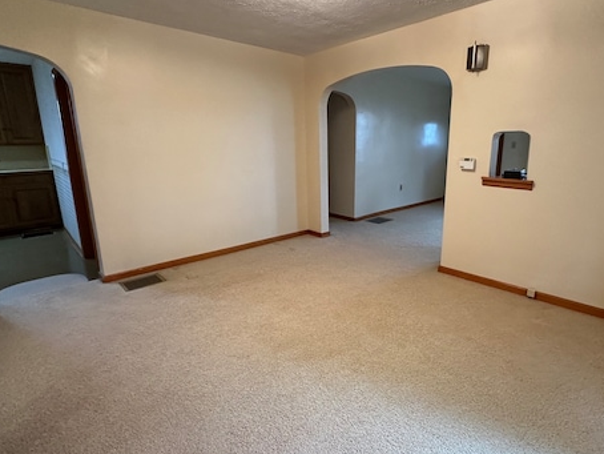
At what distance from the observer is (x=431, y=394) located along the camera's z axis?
1749 mm

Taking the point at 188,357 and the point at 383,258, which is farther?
the point at 383,258

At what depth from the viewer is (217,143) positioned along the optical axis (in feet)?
12.8

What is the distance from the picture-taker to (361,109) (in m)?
5.39

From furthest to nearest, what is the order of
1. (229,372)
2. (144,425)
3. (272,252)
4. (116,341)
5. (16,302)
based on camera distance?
(272,252) > (16,302) > (116,341) > (229,372) > (144,425)

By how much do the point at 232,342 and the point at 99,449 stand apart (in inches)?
34.7

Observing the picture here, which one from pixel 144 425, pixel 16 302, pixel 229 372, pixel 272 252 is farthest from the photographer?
pixel 272 252

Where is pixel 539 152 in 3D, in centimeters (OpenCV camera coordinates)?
(195, -61, 248)

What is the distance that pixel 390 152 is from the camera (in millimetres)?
6048

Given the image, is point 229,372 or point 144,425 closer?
point 144,425

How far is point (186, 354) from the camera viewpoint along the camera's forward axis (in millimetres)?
2246

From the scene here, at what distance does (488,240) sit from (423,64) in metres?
1.83

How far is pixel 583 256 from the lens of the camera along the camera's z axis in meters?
2.36

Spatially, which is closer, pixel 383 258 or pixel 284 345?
pixel 284 345

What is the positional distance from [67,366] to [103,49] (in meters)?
2.64

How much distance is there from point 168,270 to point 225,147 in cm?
153

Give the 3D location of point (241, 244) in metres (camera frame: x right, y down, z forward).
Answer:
(-0.75, 0.22, 4.38)

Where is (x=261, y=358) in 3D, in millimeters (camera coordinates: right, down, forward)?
(-240, 835, 2156)

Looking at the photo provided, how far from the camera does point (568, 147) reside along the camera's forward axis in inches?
91.1

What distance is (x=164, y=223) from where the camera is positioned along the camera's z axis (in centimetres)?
374

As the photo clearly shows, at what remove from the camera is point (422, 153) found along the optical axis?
6.66m

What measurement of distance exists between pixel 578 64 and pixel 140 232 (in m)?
4.14

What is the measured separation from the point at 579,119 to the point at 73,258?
5.53m
